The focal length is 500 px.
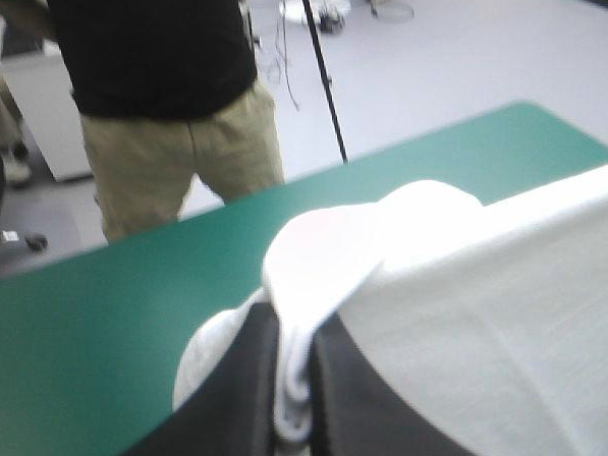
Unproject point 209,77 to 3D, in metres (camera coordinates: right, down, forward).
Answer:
(-0.149, -0.237, 0.783)

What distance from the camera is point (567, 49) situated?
2480mm

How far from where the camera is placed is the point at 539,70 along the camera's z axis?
2359 millimetres

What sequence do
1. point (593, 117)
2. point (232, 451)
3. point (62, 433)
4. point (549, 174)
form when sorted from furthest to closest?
point (593, 117) → point (549, 174) → point (62, 433) → point (232, 451)

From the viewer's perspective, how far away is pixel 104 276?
696 mm

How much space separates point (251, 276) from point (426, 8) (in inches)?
105.20

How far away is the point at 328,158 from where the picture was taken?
1980mm

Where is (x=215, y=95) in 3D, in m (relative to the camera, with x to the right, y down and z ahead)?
(-0.144, -0.216, 0.808)

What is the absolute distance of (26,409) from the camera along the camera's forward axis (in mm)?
572

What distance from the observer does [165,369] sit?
596 mm

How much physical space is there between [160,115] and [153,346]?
37.6cm

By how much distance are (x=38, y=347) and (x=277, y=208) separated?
0.366 m

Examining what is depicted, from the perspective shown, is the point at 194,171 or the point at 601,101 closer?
the point at 194,171

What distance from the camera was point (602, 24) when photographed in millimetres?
2638

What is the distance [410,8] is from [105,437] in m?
2.891

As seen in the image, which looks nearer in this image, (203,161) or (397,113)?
(203,161)

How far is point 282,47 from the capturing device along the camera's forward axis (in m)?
2.612

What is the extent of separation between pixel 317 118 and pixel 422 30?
38.68 inches

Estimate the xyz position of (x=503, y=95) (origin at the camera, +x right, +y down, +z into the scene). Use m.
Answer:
(0.878, -0.587, 2.231)

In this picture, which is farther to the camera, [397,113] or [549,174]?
[397,113]

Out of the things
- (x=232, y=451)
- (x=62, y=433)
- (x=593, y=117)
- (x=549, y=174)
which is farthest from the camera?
(x=593, y=117)

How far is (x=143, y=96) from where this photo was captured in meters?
0.768

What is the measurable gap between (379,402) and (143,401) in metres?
0.555
